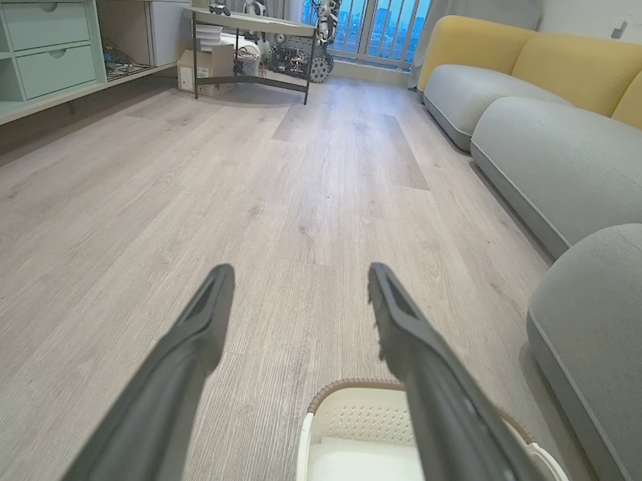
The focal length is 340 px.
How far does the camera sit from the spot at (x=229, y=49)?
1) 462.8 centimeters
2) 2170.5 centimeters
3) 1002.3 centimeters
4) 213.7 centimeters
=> 4)
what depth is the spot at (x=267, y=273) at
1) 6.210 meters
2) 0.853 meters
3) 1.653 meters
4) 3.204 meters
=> 2)
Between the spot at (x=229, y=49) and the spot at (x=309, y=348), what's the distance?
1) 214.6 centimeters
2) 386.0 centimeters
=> 1)
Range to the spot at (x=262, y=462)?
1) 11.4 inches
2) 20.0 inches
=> 2)
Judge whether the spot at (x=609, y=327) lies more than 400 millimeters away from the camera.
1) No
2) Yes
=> 2)
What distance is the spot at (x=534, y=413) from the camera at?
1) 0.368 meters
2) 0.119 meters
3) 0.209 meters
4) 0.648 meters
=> 4)
